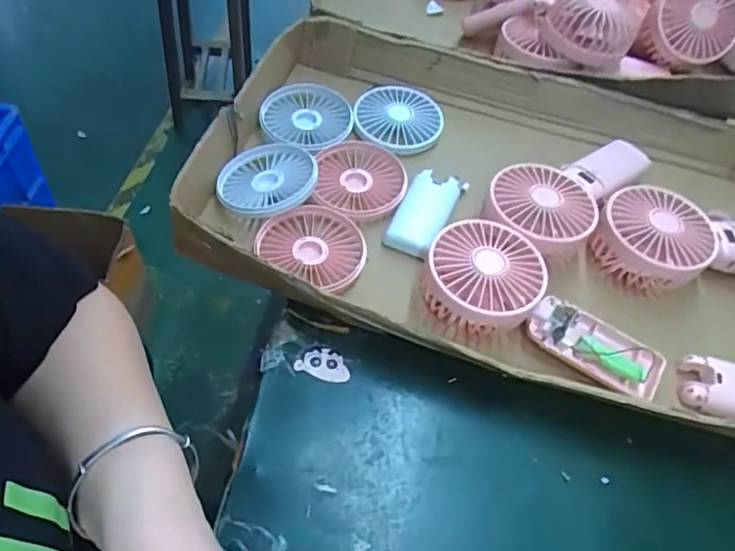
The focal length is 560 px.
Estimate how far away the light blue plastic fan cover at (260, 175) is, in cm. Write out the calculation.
Opposite edges: (216, 180), (317, 180)
Real span ≈ 8.7 cm
Span in the image = 317 - 216 = 101 px
Depth = focal length * real span / span in the image = 560 * 8.7 / 101 = 48.2 cm
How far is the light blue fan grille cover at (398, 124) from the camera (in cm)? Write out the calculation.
Opposite edges: (353, 120), (444, 120)
Real span ≈ 8.8 cm
Span in the image = 444 - 353 = 91 px
Depth = focal length * real span / span in the image = 560 * 8.8 / 91 = 54.2 cm
